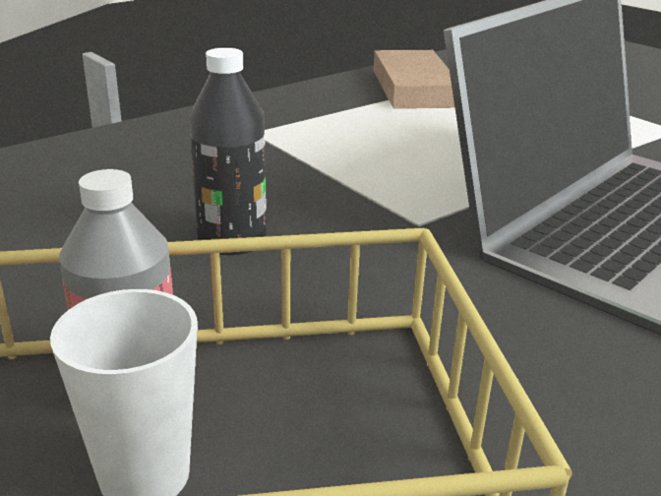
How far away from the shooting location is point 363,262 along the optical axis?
2.202 ft

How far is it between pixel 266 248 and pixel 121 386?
0.599ft

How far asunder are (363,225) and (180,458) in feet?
1.19

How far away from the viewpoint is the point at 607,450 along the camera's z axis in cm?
47.7

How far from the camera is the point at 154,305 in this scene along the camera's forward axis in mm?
425

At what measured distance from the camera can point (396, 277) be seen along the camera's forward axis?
65.1 cm

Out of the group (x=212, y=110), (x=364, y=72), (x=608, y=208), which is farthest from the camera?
(x=364, y=72)

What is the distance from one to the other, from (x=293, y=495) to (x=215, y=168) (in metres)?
0.37

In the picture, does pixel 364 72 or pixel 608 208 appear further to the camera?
pixel 364 72

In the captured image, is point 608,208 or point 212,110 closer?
point 212,110

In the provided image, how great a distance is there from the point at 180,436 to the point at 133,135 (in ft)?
1.96

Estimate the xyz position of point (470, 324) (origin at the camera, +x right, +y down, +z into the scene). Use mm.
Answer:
(83, 45, 444)

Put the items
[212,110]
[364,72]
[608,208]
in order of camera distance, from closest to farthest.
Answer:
[212,110], [608,208], [364,72]

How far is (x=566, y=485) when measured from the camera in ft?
1.13

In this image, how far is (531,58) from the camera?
705mm

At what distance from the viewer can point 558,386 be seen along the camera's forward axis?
530 millimetres

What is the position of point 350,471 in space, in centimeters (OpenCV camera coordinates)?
(1.2, 13.6, 45.3)

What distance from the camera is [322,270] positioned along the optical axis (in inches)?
25.88

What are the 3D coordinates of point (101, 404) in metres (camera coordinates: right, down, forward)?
(-0.116, 0.079, 0.372)

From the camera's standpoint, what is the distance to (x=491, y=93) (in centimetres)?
66.2

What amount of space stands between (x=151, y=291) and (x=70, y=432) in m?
0.12

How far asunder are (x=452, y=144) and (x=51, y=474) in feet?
2.07
